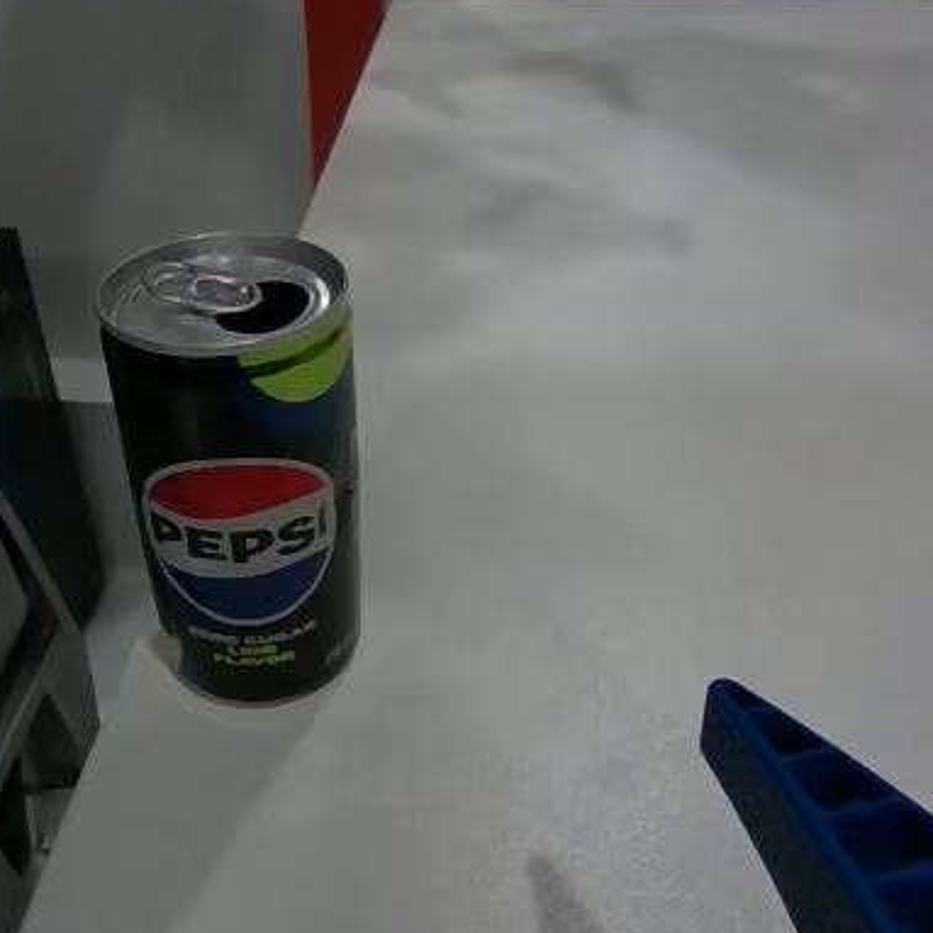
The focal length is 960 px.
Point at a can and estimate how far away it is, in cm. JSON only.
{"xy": [232, 395], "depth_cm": 18.0}
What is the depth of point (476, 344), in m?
0.370
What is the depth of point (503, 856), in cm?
19.9
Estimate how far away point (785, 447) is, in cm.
31.7
